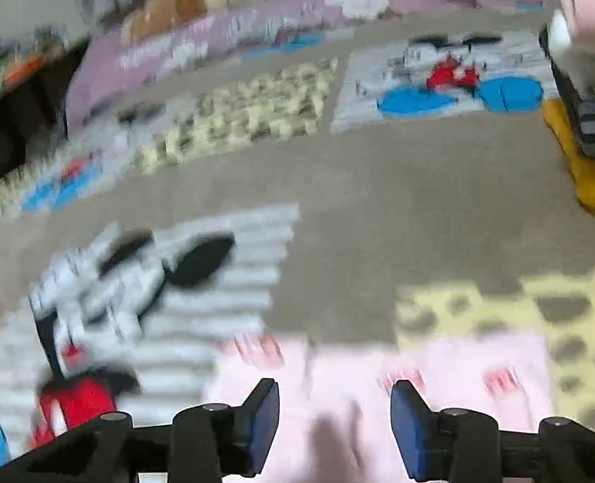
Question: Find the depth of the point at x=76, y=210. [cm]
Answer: 54.9

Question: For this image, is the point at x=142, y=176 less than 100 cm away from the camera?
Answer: Yep.

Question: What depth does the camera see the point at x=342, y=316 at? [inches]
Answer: 10.1

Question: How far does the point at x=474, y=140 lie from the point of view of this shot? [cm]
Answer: 37.1

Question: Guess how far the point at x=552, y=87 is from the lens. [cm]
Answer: 41.6

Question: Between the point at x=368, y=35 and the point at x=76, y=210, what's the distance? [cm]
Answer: 59.2

